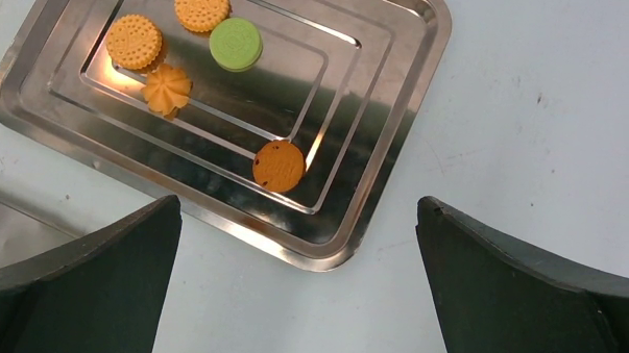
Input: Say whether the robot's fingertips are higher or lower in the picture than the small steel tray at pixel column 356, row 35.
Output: Lower
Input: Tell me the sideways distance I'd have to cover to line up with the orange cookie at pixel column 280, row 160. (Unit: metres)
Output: Left: 0.015 metres
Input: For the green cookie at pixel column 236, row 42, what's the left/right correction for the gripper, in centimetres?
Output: Left: 5.3 centimetres
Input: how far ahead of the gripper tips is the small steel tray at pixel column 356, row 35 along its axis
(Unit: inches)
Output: 8.9 inches
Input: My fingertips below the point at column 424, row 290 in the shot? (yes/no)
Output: No
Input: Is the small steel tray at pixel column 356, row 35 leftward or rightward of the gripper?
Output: Right
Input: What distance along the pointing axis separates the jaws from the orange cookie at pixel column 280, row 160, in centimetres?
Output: 12.8 centimetres
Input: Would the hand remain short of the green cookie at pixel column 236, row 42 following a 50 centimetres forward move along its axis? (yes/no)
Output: No
